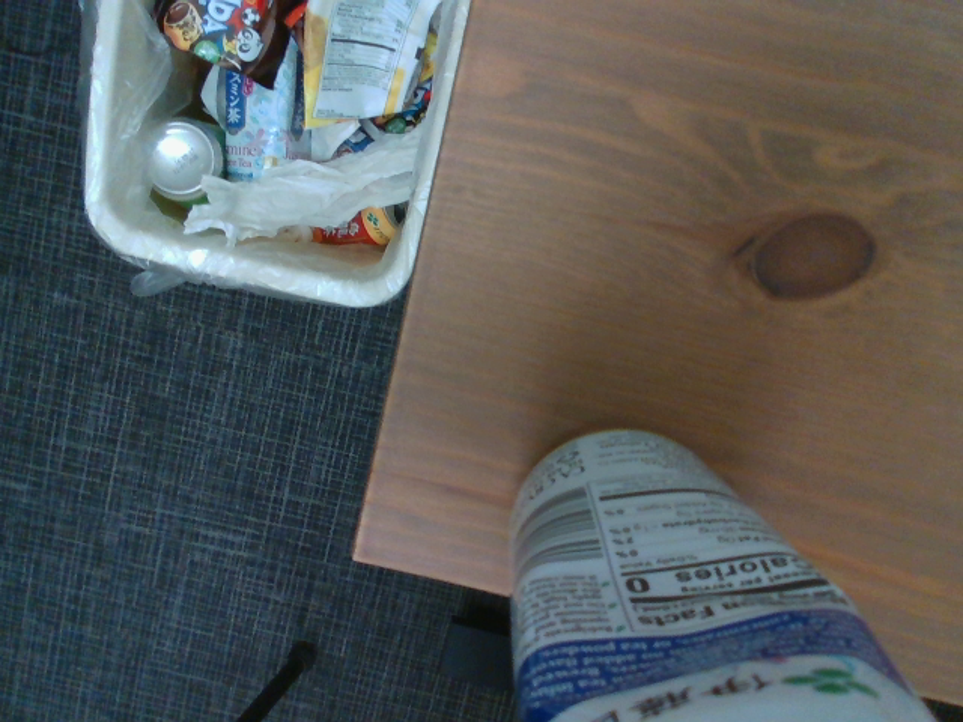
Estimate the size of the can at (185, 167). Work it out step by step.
Physical span ≈ 5.7 cm
Opposite edges: (175, 200), (200, 122)
Span in pixels = √((200 − 175)² + (200 − 122)²) = 82 px
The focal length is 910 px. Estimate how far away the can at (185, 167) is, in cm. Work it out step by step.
Depth = focal length × physical span / span in pixels = 910 × 5.7 / 82 = 63.3 cm
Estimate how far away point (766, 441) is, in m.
0.234
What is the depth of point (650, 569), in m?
0.160
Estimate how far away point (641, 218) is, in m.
0.224
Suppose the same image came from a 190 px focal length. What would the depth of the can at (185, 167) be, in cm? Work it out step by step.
Depth = focal length × physical span / span in pixels = 190 × 5.7 / 82 = 13.2 cm
